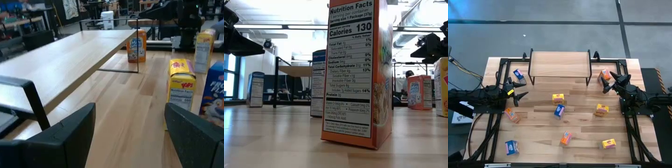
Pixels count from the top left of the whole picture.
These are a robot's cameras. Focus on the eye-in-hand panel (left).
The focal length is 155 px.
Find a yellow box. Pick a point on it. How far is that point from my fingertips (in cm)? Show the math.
Where the fingertips would meet: pixel (132, 110), depth ≈ 11.0 cm
Yellow box: pixel (181, 87), depth ≈ 25.0 cm
Forward = object depth - fingertip depth = 25.0 - 11.0 = 14.0 cm
Right of the fingertips ≈ 9.3 cm
Down from the fingertips ≈ -1.3 cm
Distance = √(forward² + right² + down²) = √(14.0² + 9.3² + (-1.3)²) = 16.9 cm
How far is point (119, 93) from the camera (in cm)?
44.0
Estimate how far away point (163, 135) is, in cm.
29.8
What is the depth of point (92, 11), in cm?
512.4
